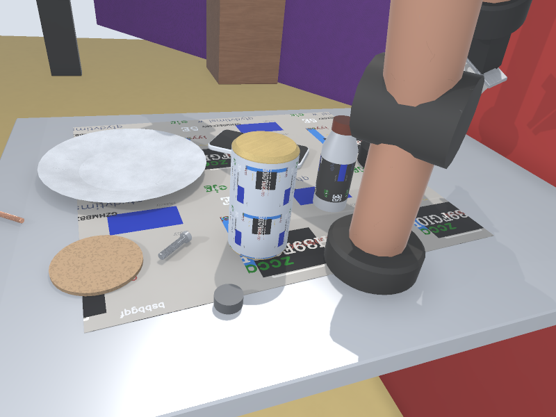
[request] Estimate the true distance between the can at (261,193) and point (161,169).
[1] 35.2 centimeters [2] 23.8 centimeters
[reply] [2]
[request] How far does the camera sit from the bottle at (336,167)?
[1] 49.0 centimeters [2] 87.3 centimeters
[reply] [1]
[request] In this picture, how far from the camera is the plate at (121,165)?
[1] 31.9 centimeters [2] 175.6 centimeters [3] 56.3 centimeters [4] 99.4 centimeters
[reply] [3]
